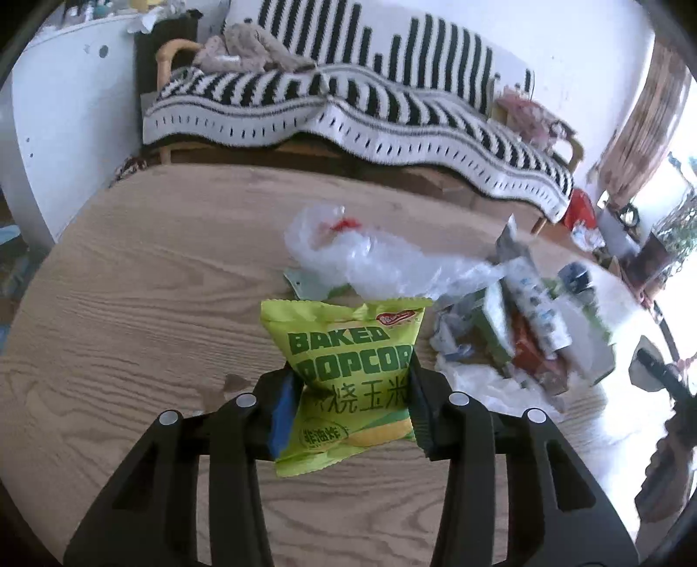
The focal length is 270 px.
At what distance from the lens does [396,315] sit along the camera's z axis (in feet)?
0.362

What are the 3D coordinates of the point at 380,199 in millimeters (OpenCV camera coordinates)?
(40, -107, 336)

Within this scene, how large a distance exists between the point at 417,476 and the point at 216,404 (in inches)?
5.76

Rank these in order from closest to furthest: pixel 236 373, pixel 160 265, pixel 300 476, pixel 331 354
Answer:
pixel 331 354
pixel 300 476
pixel 236 373
pixel 160 265

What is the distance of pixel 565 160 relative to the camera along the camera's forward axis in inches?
33.07

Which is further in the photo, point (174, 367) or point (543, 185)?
point (543, 185)

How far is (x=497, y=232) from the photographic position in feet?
1.179

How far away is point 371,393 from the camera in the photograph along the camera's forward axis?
0.095 m

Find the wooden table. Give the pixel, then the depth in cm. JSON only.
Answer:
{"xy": [131, 305], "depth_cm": 17.4}

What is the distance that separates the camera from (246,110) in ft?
1.991

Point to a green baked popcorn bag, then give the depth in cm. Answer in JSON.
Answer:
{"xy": [348, 349], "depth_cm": 9.9}

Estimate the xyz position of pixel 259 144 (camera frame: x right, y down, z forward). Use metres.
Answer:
(-0.263, -0.405, 0.683)

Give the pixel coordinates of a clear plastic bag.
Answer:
(370,257)

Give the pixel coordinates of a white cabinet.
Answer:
(65, 131)

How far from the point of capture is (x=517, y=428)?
2.53 inches

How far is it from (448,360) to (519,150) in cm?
93.1

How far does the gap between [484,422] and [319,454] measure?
70 mm

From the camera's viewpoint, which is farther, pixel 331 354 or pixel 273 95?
pixel 273 95

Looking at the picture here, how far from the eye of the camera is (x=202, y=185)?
28.9 cm

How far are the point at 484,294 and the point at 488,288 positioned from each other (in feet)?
0.039

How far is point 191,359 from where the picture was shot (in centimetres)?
16.5
